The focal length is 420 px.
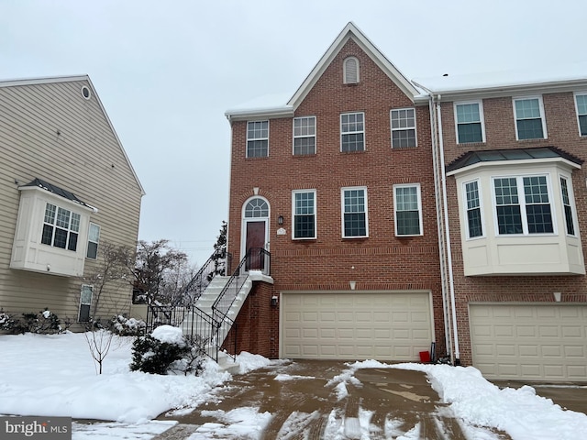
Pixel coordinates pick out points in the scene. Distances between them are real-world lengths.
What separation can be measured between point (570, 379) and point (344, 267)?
7.21 meters

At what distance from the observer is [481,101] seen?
14016 mm

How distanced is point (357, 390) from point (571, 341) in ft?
24.9

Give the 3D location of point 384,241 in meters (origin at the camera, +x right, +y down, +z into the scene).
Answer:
(3.14, 0.74, 14.34)

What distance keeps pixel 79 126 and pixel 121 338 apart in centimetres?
931

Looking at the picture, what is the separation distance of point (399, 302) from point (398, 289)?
49 centimetres

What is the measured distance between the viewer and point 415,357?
13.5m

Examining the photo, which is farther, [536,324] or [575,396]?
[536,324]

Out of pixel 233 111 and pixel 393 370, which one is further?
pixel 233 111

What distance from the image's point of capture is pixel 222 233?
30.7 meters

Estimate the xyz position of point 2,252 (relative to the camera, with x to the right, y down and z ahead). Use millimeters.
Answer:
(-9498, 1062, 13602)

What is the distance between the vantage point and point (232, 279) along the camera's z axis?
13391 millimetres

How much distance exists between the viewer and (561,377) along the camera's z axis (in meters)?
11.9

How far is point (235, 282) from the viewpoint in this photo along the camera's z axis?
1354 cm

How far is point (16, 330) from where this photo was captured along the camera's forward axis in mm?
13523

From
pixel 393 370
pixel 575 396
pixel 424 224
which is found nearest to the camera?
pixel 575 396

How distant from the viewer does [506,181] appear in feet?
40.7

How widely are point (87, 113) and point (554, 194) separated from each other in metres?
18.0

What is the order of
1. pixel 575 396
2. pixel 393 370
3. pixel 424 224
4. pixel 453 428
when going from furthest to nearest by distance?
pixel 424 224, pixel 393 370, pixel 575 396, pixel 453 428

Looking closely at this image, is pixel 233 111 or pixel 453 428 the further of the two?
pixel 233 111

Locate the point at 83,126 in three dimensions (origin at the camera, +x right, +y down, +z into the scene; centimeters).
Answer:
(-895, -398, 1781)

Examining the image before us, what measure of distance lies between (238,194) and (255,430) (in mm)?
10880

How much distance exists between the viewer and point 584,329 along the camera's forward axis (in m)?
12.1
